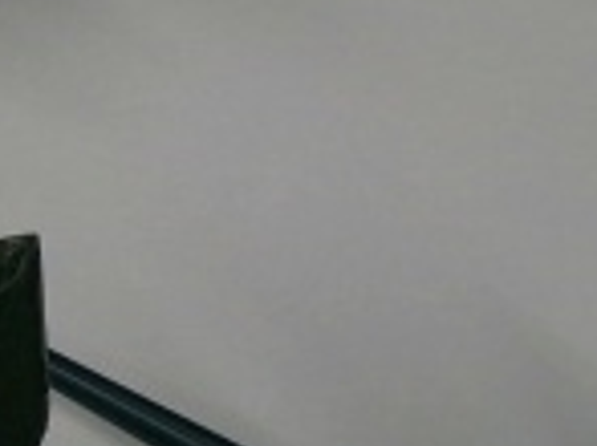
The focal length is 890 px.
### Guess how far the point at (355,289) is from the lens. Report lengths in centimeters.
19.7

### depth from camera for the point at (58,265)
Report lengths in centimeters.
20.2

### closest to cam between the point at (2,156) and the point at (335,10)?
point at (2,156)

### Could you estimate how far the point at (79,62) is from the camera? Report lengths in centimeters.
25.4

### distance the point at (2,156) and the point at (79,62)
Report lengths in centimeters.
4.1

